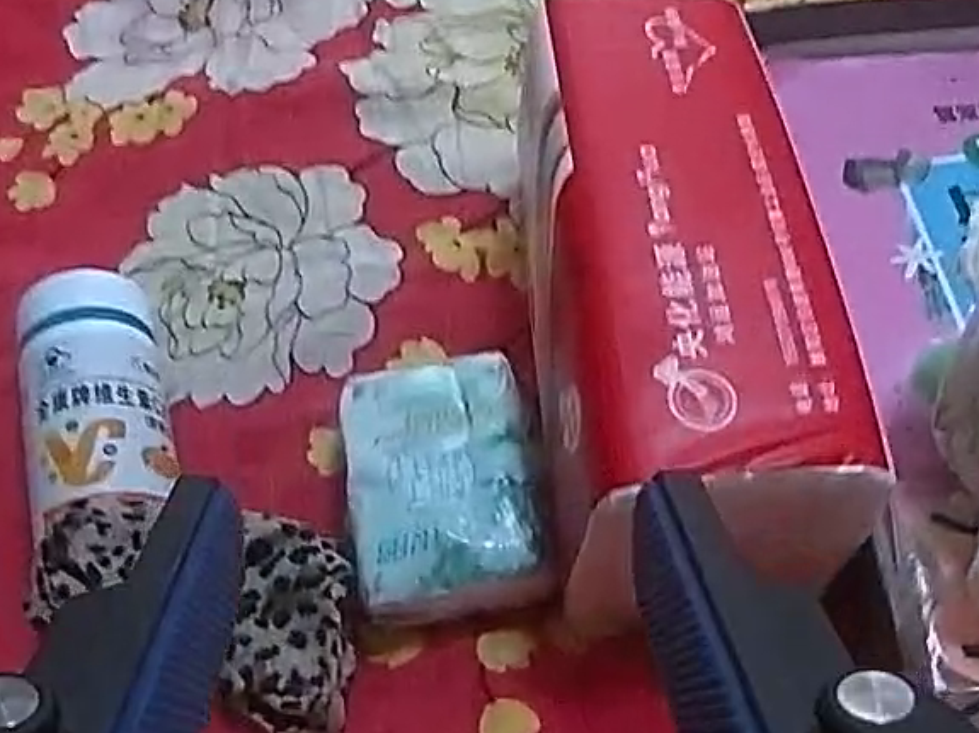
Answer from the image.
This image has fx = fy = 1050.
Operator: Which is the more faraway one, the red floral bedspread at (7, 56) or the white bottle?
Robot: The farther one is the red floral bedspread.
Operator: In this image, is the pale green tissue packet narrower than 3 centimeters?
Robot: No.
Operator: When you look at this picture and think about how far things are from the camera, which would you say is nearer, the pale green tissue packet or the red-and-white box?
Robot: It looks like the red-and-white box is nearer.
